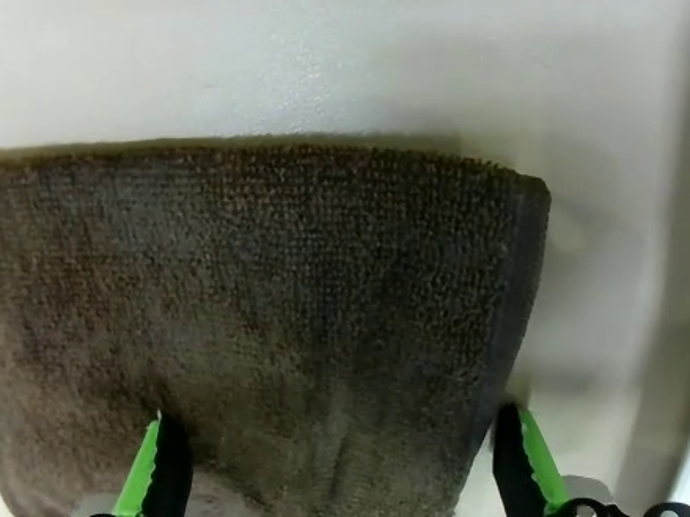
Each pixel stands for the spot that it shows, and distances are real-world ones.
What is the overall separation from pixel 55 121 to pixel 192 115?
0.034m

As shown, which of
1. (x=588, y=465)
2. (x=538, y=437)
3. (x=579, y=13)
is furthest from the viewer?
(x=588, y=465)

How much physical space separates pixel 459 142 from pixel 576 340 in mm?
58

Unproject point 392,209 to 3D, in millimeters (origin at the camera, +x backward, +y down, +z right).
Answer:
(-112, -10, 9)

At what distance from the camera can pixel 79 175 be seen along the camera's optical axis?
0.116 m

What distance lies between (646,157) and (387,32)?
0.062 m

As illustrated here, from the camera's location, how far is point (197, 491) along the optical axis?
0.486 ft

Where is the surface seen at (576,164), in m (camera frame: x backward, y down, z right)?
(-0.115, -0.020, 0.049)

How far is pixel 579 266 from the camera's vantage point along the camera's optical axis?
125 mm

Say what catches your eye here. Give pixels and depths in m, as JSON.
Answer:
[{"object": "cloth", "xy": [227, 311], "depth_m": 0.126}]

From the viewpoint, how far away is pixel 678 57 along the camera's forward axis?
10.3cm

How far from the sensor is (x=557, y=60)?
0.107 m

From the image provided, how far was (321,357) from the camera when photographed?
0.421 ft

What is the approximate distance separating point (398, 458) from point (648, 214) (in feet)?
0.272

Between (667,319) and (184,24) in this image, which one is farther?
(667,319)

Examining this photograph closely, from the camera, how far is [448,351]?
12.2 cm

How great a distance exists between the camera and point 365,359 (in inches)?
5.00

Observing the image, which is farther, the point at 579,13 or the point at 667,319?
the point at 667,319
